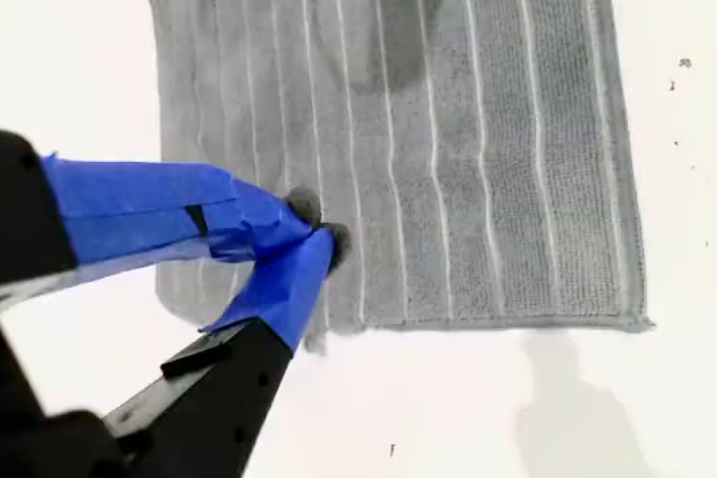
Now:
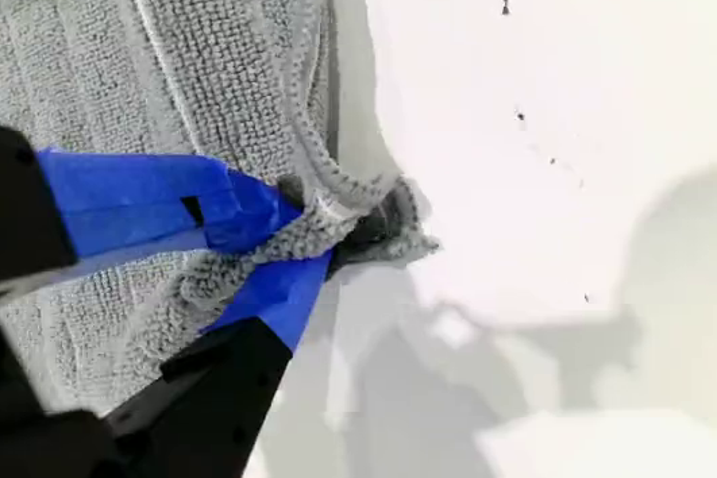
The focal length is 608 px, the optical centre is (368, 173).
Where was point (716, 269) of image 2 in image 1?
out of view
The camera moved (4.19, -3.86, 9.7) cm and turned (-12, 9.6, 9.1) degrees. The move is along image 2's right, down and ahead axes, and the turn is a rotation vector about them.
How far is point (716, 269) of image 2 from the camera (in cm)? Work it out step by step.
In image 1: out of view, so can't triangulate
Depth ≈ 11.4 cm
